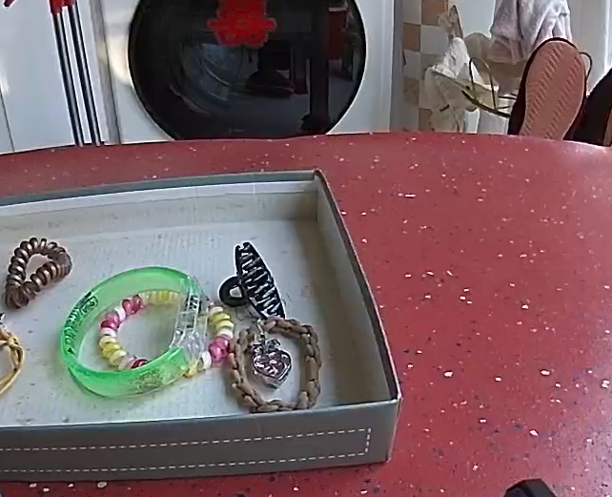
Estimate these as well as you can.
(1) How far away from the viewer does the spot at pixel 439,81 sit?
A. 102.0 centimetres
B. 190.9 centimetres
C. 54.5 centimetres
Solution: A
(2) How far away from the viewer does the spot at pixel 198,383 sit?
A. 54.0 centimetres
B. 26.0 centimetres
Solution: B
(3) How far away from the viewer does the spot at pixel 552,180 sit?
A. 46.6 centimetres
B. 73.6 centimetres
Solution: A
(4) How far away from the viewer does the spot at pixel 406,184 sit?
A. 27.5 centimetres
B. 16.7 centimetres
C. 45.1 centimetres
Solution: C
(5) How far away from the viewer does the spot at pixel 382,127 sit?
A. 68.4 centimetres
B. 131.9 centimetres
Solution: B
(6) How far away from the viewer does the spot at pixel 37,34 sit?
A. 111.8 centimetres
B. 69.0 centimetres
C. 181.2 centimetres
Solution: A
